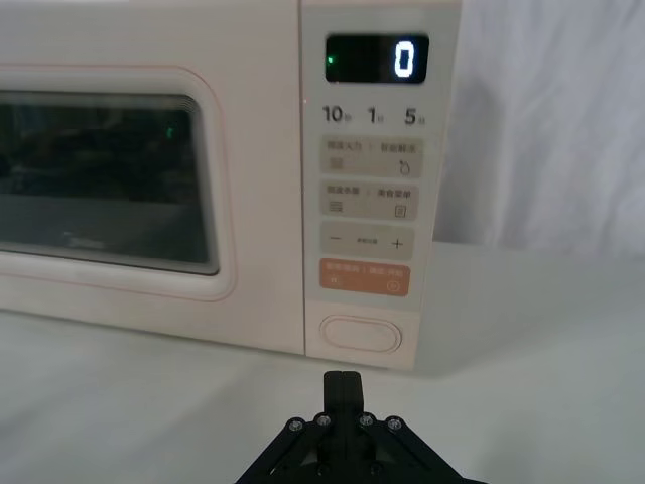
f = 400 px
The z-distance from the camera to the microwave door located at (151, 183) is 10.6 in.
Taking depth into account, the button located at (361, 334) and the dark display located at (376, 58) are 7.0 in apart.
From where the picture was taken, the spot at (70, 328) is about 13.6 in away.
